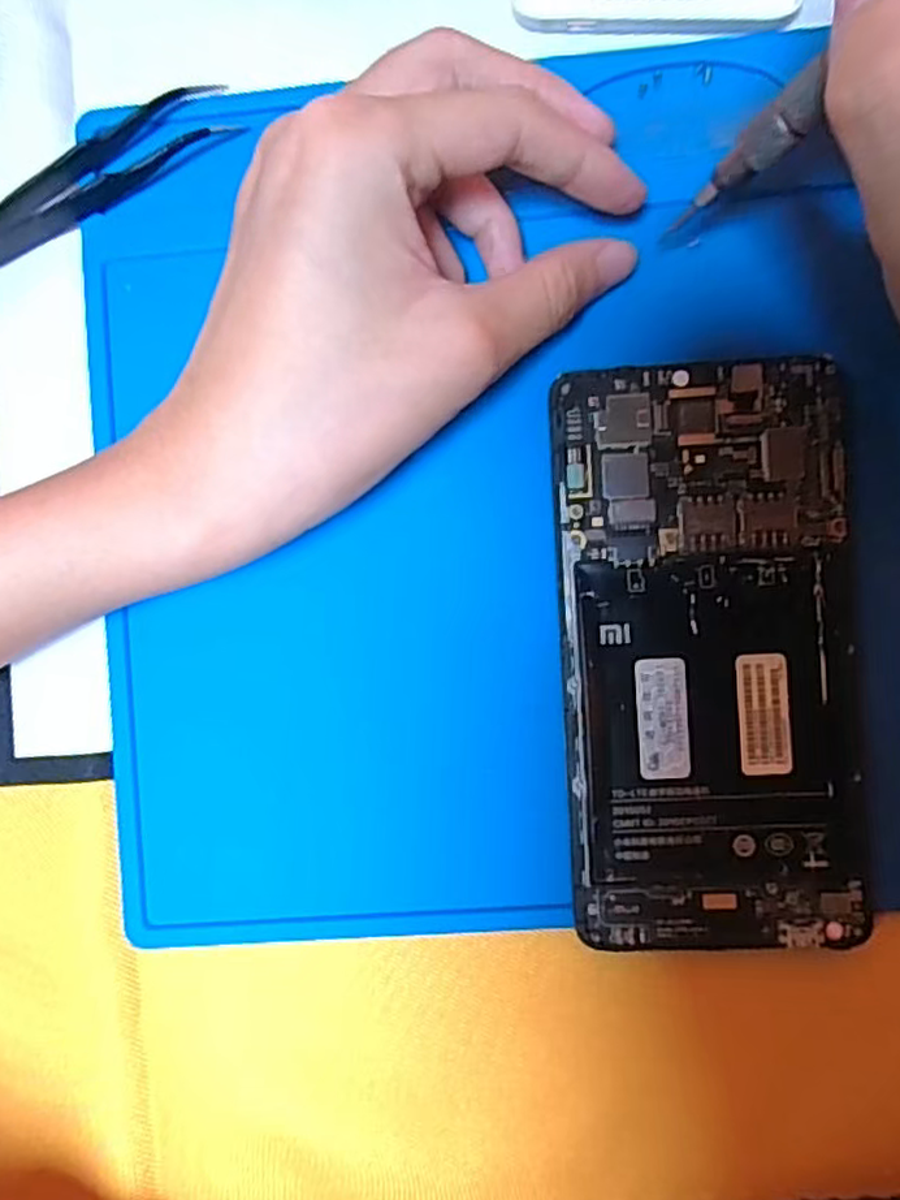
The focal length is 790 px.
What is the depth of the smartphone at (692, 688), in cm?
20.4
